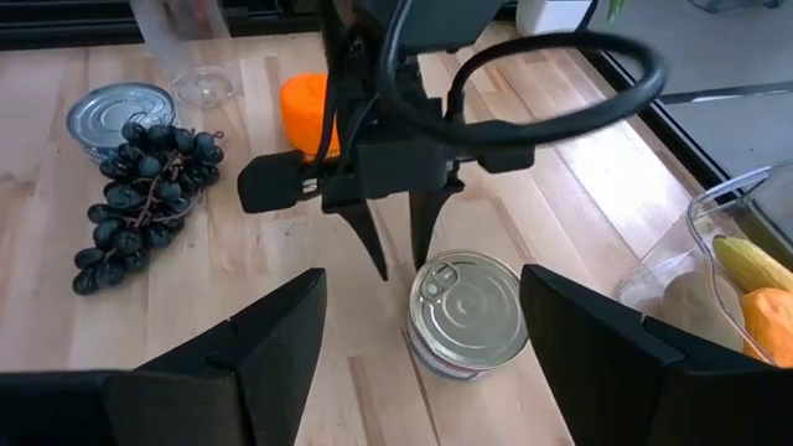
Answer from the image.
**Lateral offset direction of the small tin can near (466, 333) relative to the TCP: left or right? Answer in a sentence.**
Relative to the end effector, the small tin can near (466, 333) falls on the right.

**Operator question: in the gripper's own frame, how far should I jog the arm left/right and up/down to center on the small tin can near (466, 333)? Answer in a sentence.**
The alignment correction needed for the small tin can near (466, 333) in the gripper's frame is 3.4 cm to the right and 10.1 cm down.

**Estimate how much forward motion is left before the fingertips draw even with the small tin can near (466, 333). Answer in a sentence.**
Counting only the direction the gripper points, the small tin can near (466, 333) is ahead of the jaw tips by 11.6 cm.

